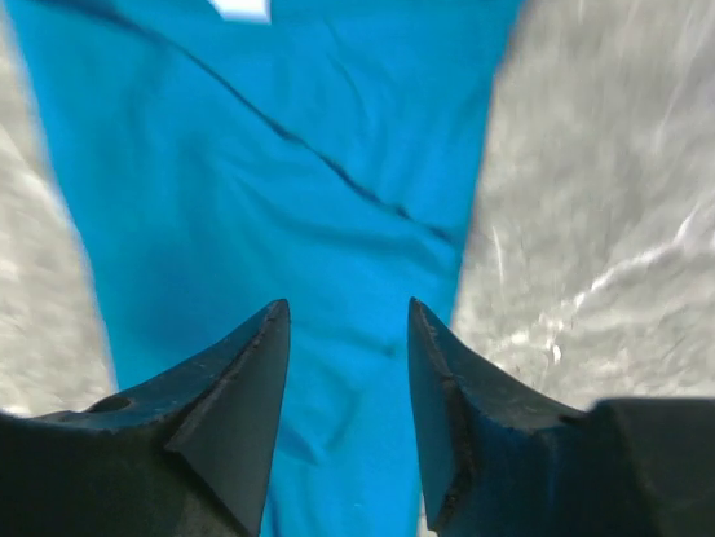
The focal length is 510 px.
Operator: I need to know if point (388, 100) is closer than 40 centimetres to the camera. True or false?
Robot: true
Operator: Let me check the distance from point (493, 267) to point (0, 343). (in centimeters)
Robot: Estimated: 34.0 centimetres.
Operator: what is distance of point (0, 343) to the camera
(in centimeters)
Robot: 35.9 centimetres from the camera.
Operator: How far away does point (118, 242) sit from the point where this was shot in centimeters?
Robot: Depth: 29.8 centimetres.
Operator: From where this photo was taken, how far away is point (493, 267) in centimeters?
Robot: Estimated at 24.7 centimetres.
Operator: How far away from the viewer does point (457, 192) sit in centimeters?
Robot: Depth: 23.6 centimetres.
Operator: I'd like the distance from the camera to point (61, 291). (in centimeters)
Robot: Estimated at 32.6 centimetres.
